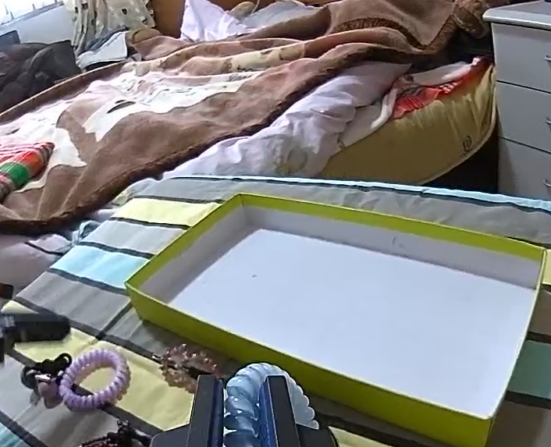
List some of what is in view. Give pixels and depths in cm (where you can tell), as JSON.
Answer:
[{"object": "purple spiral hair tie", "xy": [96, 377]}, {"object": "green box", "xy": [396, 411], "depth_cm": 23.1}, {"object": "black clip", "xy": [45, 368], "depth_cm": 31.4}, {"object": "brown blanket", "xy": [162, 99], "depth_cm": 120.3}]

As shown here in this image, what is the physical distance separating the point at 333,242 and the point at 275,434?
0.31 metres

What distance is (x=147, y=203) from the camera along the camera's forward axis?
0.55 m

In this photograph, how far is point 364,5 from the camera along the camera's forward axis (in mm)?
1173

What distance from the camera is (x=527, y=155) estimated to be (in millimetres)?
1004

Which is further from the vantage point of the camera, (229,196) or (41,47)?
(41,47)

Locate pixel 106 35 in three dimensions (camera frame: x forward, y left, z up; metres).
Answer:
(2.585, 0.975, 1.141)

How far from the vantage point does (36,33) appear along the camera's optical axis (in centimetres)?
242.8

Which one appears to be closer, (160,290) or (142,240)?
(160,290)

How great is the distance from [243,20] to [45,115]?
2.912 feet

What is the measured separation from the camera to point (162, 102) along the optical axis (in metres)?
1.17

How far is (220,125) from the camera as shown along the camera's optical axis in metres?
0.93

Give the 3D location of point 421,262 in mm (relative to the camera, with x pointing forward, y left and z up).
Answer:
(354, -112, -28)

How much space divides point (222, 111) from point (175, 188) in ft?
1.61

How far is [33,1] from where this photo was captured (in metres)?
2.43

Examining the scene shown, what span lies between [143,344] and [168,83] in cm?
124.2

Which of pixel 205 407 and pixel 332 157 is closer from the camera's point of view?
pixel 205 407

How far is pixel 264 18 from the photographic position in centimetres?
185.0
